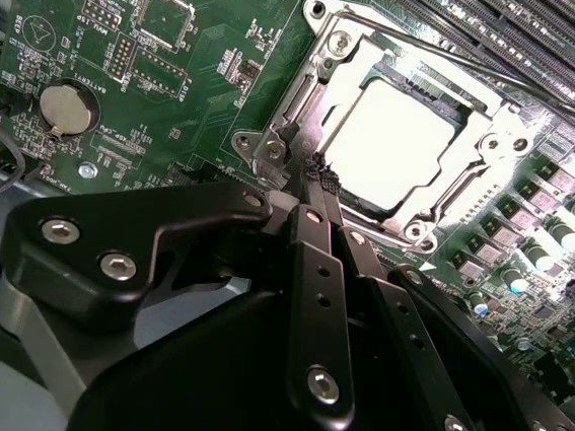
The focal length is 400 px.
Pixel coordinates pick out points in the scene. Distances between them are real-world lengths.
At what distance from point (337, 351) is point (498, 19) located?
127mm

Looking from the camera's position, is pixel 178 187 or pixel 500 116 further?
pixel 500 116

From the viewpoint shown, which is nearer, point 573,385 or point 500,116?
point 500,116

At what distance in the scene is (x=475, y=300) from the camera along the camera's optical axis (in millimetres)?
192

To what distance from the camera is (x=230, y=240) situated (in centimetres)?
10.6

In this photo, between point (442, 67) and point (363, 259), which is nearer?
point (363, 259)

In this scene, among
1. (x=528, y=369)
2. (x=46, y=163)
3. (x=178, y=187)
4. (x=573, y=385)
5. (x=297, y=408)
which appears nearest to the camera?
(x=297, y=408)

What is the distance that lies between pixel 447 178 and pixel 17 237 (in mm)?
145

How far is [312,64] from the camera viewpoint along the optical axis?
5.56 inches

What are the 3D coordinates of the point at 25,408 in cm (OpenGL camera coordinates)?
(-17.2, -12.7, -25.9)

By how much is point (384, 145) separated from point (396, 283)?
59 mm

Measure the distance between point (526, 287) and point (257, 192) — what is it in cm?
15.0

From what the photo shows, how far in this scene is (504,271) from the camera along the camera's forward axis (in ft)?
0.617

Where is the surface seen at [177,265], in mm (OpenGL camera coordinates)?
(-26, -12, -95)

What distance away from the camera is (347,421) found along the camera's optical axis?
0.198 feet

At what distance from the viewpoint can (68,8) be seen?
0.462ft

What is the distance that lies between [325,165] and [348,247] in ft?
0.161

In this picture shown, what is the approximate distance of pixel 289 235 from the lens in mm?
108

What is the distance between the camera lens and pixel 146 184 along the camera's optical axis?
0.572ft

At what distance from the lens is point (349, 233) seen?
12.6 cm

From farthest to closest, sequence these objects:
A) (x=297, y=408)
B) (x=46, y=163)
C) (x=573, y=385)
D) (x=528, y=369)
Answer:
(x=528, y=369)
(x=573, y=385)
(x=46, y=163)
(x=297, y=408)

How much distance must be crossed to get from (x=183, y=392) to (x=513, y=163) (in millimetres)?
155

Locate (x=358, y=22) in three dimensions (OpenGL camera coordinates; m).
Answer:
(0.023, 0.064, -0.132)
